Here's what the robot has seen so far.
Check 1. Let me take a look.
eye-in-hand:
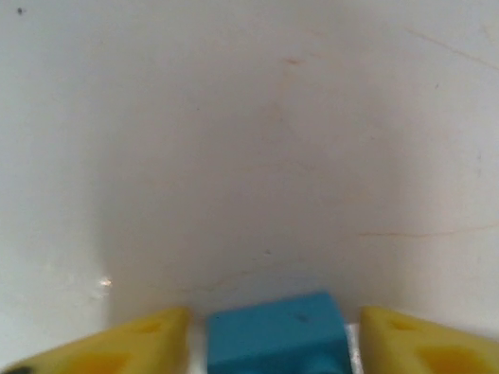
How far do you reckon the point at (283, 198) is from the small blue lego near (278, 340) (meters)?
0.031m
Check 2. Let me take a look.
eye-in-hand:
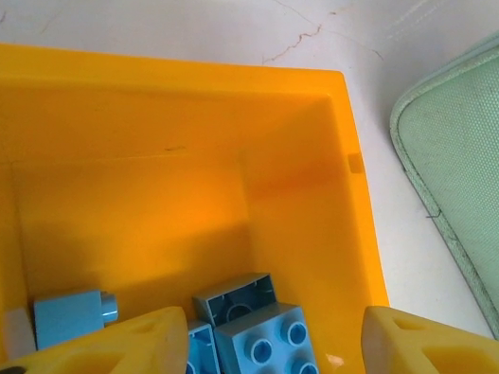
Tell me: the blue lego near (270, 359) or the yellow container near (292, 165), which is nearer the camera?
the blue lego
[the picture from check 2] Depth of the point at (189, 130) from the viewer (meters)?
0.141m
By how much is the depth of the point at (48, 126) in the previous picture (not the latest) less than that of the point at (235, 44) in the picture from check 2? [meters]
0.126m
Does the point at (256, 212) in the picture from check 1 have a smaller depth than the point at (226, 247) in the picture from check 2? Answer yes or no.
yes
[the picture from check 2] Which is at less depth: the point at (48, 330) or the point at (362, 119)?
the point at (48, 330)
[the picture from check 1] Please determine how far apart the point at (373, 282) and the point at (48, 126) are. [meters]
0.085m
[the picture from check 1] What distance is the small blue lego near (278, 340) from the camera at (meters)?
0.075m
